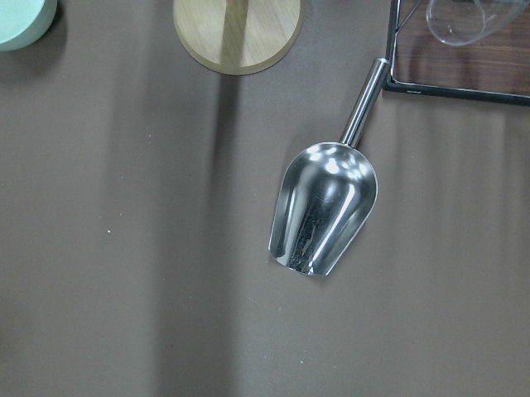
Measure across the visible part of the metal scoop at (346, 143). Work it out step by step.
Physical size ≈ 24.9 cm
Opposite edges: (297, 270), (381, 58)
Size in the image = √((381 - 297)² + (270 - 58)²) = 228 px
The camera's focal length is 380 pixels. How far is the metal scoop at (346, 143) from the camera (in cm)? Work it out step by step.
Distance = focal length × physical size / size in the image = 380 × 24.9 / 228 = 41.5 cm
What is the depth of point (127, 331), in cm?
43.3
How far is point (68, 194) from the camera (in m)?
0.443
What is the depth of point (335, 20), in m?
0.443
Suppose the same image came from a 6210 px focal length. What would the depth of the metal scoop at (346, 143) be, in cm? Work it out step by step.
Distance = focal length × physical size / size in the image = 6210 × 24.9 / 228 = 678.2 cm
